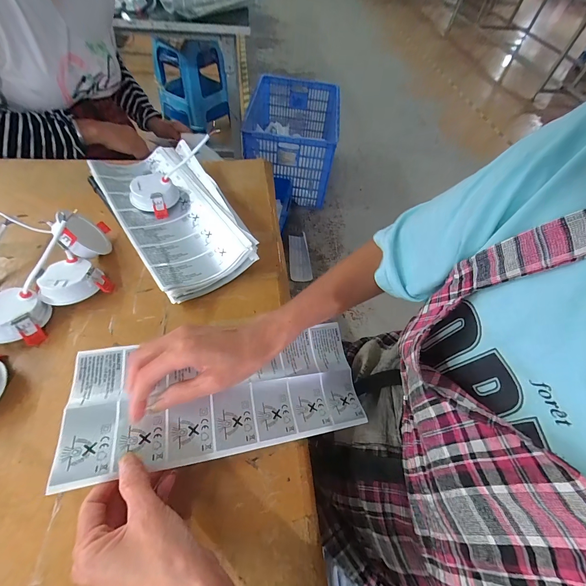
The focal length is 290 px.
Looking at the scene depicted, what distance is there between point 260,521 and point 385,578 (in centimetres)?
16.4

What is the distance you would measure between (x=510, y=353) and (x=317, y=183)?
1.61 m

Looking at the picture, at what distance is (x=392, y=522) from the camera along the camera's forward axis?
0.30 m

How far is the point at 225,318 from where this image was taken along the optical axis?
0.38 meters

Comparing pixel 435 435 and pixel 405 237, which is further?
pixel 405 237

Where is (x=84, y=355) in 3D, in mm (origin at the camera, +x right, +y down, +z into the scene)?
(-215, 64, 298)

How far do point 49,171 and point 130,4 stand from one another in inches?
38.11

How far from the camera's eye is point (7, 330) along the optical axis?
32.1cm

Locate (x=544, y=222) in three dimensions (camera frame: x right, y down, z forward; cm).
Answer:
(16.0, -4.5, 18.3)

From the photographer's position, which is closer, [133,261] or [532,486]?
[532,486]

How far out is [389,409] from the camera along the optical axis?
1.173 feet

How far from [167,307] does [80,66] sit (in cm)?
64.9

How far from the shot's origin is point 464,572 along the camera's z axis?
0.20 metres

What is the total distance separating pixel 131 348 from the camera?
1.028ft

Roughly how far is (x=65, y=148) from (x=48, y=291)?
18.50 inches

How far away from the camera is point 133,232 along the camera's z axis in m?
0.41

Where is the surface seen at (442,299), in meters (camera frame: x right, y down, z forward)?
(0.128, 0.006, 0.247)

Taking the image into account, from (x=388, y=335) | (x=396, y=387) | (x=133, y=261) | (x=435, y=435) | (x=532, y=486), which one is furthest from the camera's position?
(x=388, y=335)

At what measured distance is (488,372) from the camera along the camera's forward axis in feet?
0.69

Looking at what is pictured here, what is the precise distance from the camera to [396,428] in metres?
0.34

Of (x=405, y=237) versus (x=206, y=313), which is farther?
(x=206, y=313)

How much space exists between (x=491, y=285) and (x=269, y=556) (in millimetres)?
290

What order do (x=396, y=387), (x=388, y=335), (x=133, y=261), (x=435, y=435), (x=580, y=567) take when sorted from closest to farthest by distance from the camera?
(x=580, y=567)
(x=435, y=435)
(x=396, y=387)
(x=133, y=261)
(x=388, y=335)
